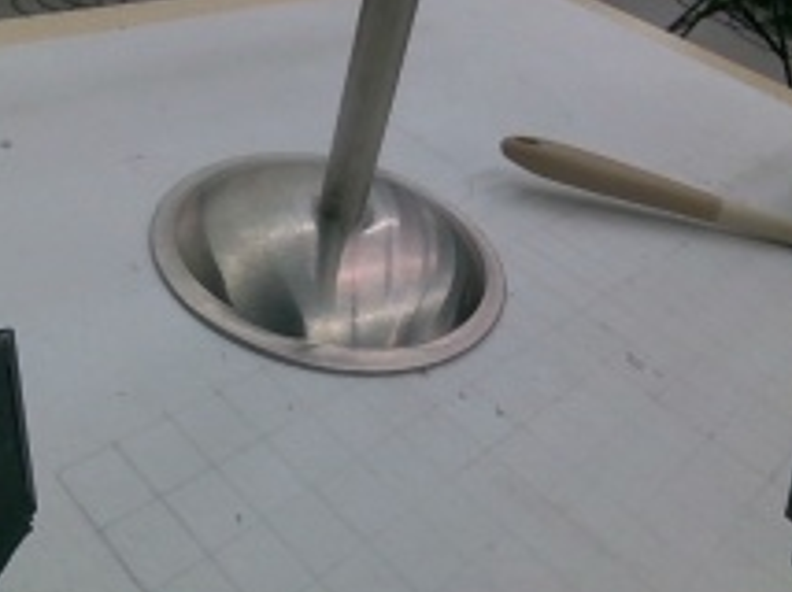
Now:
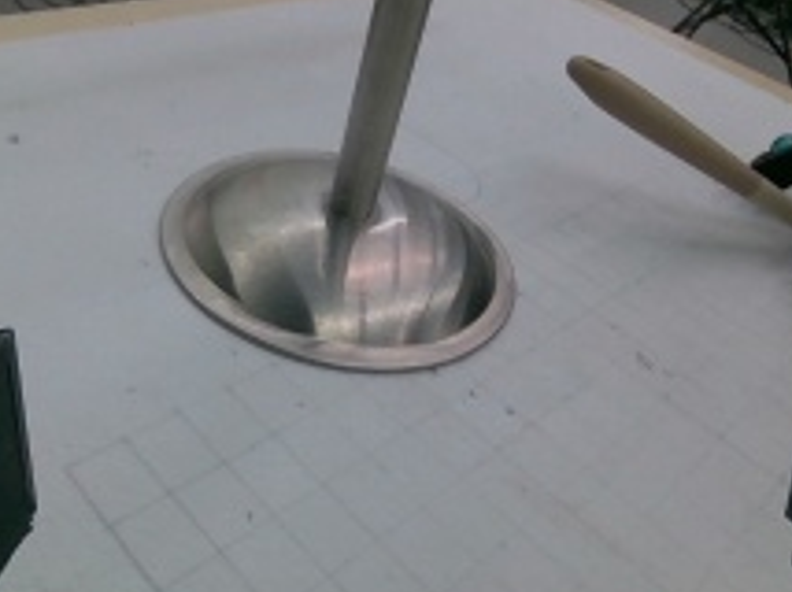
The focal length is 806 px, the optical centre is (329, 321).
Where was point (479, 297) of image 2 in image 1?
[469, 299]
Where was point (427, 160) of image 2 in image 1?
[419, 163]
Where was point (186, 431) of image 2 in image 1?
[176, 435]
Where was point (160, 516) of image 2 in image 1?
[150, 520]
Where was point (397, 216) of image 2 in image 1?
[388, 218]
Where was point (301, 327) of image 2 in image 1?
[292, 330]
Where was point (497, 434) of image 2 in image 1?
[487, 436]
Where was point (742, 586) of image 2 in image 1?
[730, 585]
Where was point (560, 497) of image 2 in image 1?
[549, 498]
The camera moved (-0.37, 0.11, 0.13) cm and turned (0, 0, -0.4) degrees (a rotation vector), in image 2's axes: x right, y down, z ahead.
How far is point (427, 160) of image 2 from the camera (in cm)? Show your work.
Same point in image 1: (419, 163)
Lens distortion: small
With the camera's turn undone = (419, 163) rotated by (0, 0, 0.4) degrees = (420, 164)
Shift in x = 420 − 427 = -7 px, too small to triangulate
Depth ≈ 41.5 cm
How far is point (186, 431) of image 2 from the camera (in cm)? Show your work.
Same point in image 1: (176, 435)
Lens distortion: small
With the camera's turn undone = (176, 435) rotated by (0, 0, 0.4) degrees = (175, 434)
Shift in x = 175 − 186 = -11 px
Pixels from centre = 175 − 329 = -154 px
Depth = (focal length × move right − pixels from centre × move ahead) / shift = (806 × (-0.37) − (-154) × 0.13) / (-11) = (-298.22 − (-20.02)) / (-11) = -278.2 / (-11) = 25.3 cm
